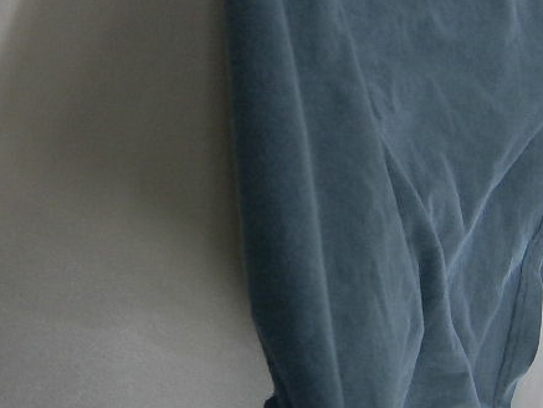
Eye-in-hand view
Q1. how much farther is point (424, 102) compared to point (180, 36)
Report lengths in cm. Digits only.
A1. 8.1

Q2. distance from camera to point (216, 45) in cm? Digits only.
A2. 24.6

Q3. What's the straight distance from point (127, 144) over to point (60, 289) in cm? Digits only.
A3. 5.9

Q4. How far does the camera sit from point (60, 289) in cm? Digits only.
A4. 21.8

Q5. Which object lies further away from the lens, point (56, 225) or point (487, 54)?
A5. point (487, 54)

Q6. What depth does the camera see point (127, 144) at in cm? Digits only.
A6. 22.7

